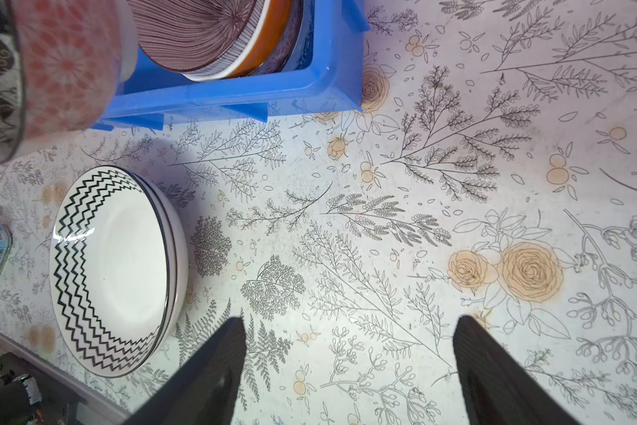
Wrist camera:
Q: Which is the closer of the blue plastic bin near (x=158, y=93) and the zigzag-rimmed white plate near (x=111, y=288) to the gripper's fingertips?
A: blue plastic bin
Q: Is the leaf-patterned bowl near (x=36, y=22) right of the claw? Answer yes or no.
A: No
Q: is the leaf-patterned bowl near (x=36, y=22) closer to the camera than the blue plastic bin near (x=158, y=93) or farther? one word please
A: closer
Q: With respect to the picture, does the zigzag-rimmed white plate near (x=111, y=288) head down or up to reach the leaf-patterned bowl near (x=36, y=22)?
A: up
